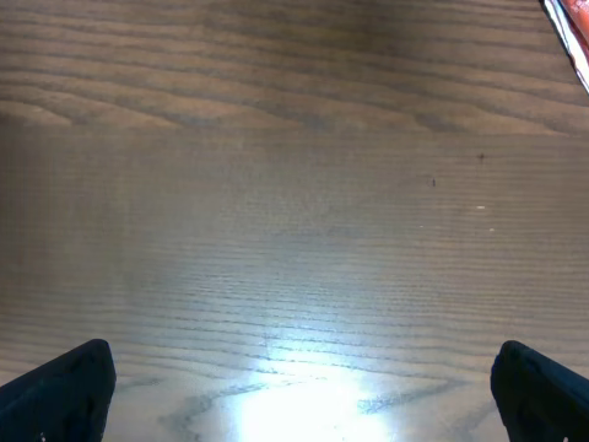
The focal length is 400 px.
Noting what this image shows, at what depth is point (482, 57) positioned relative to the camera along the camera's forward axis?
272 mm

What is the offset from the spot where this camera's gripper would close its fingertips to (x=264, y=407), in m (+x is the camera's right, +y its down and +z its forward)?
(-0.023, 0.102, 0.196)

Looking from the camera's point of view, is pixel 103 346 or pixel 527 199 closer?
pixel 103 346

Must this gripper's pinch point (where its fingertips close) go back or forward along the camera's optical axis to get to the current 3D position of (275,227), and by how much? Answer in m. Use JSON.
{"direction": "forward", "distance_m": 0.187}

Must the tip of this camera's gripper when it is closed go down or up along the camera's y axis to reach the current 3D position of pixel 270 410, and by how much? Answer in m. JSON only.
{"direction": "down", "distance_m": 0.105}

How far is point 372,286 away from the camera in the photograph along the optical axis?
0.930 ft

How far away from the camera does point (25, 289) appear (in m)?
0.288

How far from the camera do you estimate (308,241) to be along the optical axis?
0.282m

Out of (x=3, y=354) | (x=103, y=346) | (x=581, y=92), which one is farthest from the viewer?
(x=3, y=354)

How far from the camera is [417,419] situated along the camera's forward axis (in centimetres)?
28.9

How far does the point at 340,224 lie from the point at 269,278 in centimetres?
6.3

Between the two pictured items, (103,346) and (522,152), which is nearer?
(103,346)

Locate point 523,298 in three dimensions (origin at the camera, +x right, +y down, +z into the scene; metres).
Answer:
(0.165, 0.056, 0.282)

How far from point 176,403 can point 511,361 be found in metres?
0.266

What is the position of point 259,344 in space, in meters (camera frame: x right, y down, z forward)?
(-0.025, 0.089, 0.288)

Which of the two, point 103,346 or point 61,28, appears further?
point 61,28

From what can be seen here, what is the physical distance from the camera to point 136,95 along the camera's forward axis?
0.277 metres

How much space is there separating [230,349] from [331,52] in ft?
0.726

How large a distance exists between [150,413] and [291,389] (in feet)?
0.347

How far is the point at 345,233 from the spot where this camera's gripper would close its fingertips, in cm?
19.1

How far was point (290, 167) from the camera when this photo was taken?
279 millimetres

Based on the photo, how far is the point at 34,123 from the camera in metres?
0.280

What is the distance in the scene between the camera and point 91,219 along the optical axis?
284 mm

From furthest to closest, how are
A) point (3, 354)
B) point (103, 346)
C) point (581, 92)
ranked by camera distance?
point (3, 354)
point (581, 92)
point (103, 346)

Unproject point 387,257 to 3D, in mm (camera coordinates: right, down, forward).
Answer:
(66, 26, 282)

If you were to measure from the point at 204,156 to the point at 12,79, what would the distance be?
0.143 m

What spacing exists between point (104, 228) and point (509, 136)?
0.293 m
